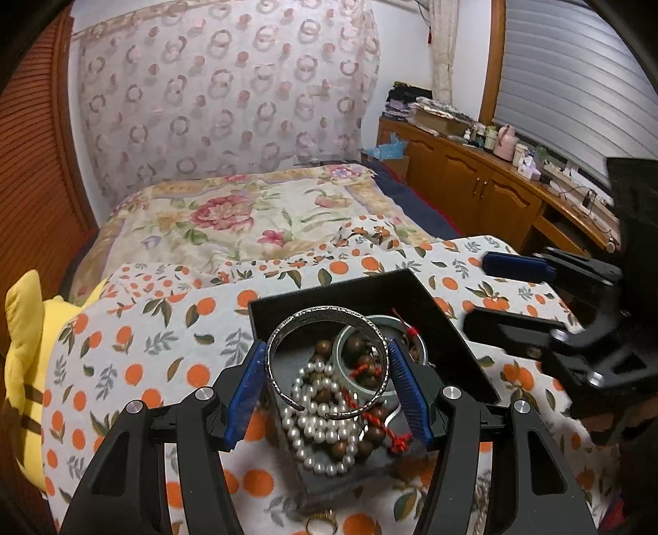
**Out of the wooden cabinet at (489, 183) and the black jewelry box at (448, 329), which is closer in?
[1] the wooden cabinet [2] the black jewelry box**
[2]

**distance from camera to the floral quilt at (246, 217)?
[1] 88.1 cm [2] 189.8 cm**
[1]

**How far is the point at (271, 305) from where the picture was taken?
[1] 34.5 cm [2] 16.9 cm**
[2]

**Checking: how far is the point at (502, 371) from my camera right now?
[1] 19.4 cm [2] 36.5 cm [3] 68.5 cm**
[1]

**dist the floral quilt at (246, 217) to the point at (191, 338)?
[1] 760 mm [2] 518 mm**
[1]

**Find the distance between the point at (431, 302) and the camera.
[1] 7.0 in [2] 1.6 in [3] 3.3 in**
[1]

